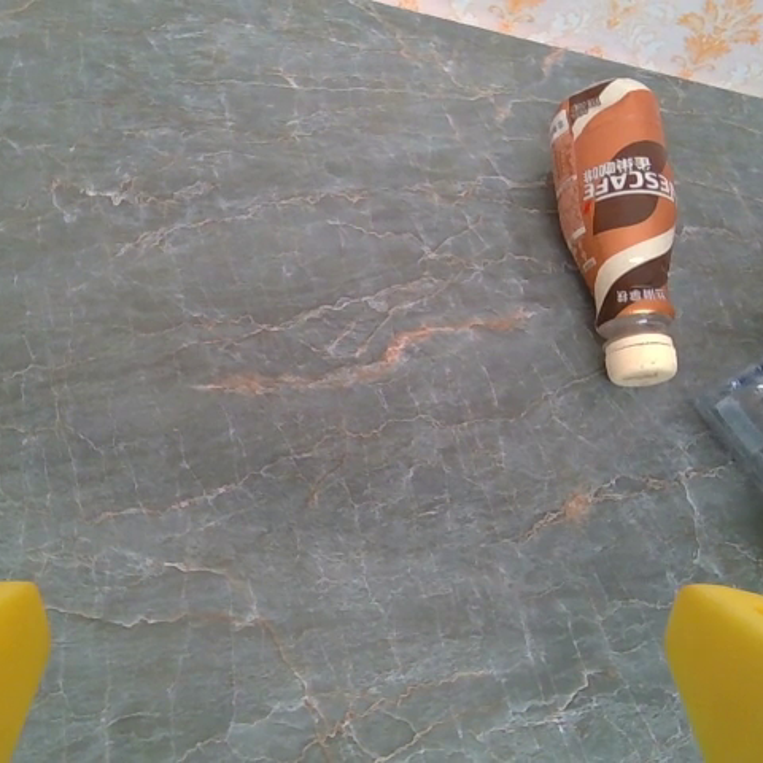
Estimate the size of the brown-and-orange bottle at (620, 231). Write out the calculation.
Actual size ≈ 16.8 cm
Edges: (601, 82), (641, 385)
Size in the image = √((641 - 601)² + (385 - 82)²) = 306 px
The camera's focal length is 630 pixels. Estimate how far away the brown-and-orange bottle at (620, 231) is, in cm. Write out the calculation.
Depth = focal length · actual size / size in the image = 630 · 16.8 / 306 = 34.6 cm
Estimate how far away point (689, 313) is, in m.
0.36
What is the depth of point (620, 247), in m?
0.31
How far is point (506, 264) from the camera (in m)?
0.35
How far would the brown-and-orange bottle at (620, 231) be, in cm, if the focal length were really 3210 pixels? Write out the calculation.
Depth = focal length · actual size / size in the image = 3210 · 16.8 / 306 = 176.2 cm
